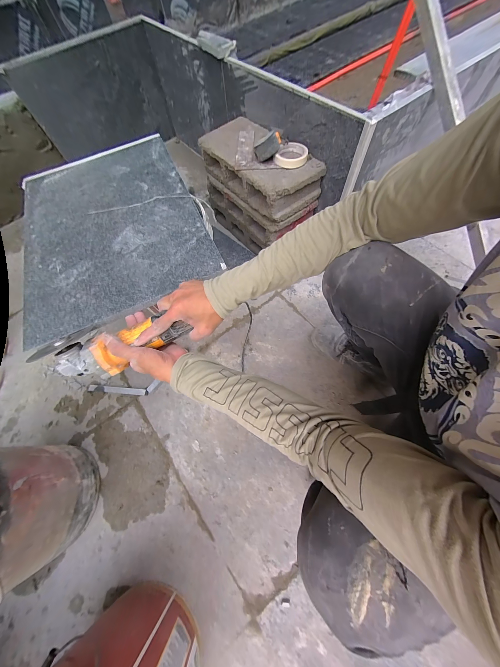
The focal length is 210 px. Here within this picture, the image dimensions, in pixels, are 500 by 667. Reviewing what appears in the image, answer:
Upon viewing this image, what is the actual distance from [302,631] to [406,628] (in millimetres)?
506

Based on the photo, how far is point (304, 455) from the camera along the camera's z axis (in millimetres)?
285

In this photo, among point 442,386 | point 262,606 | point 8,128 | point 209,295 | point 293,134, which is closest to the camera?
point 442,386

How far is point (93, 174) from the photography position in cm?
59.9

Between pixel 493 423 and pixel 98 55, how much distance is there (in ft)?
5.403

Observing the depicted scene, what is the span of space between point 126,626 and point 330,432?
0.562 metres

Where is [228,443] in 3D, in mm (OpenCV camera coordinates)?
(-62, 318, 614)

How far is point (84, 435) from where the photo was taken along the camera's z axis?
2.149ft

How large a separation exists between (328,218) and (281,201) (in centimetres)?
38.4

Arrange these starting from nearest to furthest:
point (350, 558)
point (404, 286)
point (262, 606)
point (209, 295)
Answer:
1. point (350, 558)
2. point (404, 286)
3. point (209, 295)
4. point (262, 606)

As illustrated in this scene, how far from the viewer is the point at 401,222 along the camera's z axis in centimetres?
25.9

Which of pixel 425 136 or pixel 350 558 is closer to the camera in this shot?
pixel 350 558

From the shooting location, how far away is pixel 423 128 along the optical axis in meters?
0.621

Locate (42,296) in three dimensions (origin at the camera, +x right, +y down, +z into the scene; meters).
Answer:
(-0.420, -0.074, 0.429)

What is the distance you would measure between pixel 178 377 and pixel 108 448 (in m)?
0.495

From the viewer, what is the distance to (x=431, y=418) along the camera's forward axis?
268 millimetres

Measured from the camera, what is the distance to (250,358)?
70.5 centimetres

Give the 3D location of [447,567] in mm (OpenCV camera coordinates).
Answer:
(127, 151, 137)

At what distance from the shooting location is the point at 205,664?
0.445 metres

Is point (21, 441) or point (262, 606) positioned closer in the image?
point (262, 606)

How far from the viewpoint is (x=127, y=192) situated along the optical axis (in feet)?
1.786

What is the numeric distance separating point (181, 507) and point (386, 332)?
2.148 ft

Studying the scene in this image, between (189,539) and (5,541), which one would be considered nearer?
(5,541)
